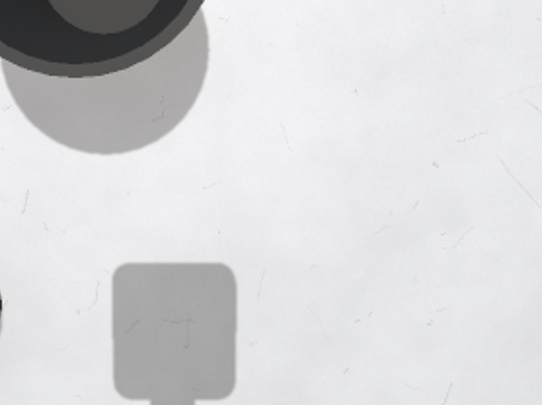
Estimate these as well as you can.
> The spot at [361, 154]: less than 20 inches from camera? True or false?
true
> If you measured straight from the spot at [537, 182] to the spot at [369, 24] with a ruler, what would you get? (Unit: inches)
approx. 3.1 inches
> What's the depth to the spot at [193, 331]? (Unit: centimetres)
approx. 27.4 centimetres
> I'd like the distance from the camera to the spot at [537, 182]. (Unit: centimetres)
approx. 28.1 centimetres
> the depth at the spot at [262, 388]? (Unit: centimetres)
approx. 28.1 centimetres
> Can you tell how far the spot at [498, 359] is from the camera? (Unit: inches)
approx. 11.4 inches
